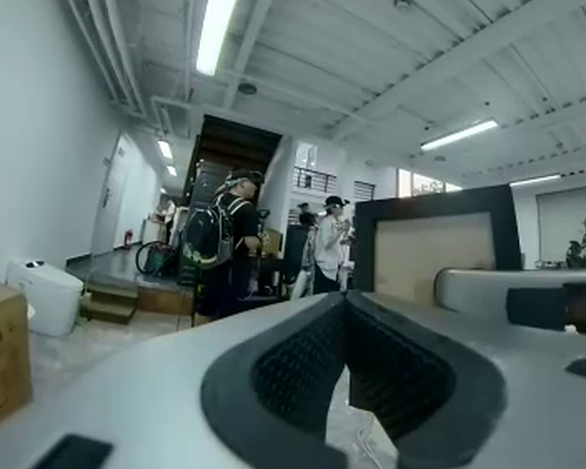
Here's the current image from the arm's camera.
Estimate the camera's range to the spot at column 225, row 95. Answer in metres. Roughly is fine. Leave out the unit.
2.7
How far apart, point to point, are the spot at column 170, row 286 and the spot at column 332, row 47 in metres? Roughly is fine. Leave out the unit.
3.2
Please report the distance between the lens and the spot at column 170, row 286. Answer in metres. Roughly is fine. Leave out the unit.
3.1
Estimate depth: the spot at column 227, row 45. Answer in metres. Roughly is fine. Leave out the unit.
2.0
